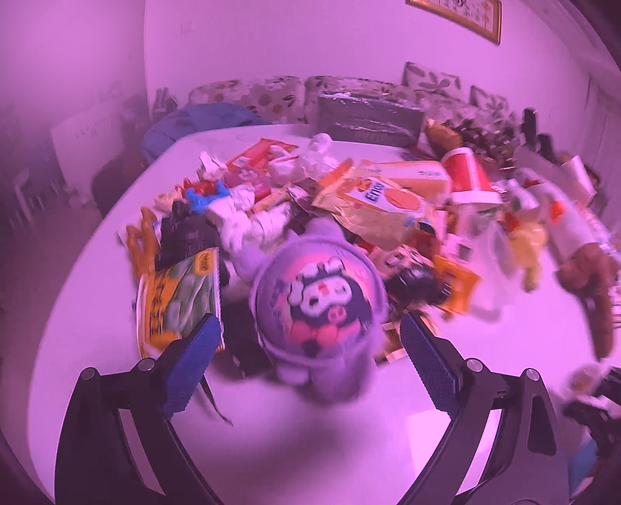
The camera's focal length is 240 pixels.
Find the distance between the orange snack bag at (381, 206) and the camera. 0.179 meters
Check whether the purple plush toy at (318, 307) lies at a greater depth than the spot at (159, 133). No
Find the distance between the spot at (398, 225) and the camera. 0.170 meters
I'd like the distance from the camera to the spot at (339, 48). 1.163 meters
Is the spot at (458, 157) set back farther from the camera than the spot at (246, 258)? Yes
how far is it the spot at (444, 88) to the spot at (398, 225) 1.900 meters
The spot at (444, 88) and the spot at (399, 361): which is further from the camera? The spot at (444, 88)
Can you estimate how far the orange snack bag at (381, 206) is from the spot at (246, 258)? 0.108 meters
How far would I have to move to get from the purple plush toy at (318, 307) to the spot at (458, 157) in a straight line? 0.273 meters
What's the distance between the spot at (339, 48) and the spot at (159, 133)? 1.259 meters
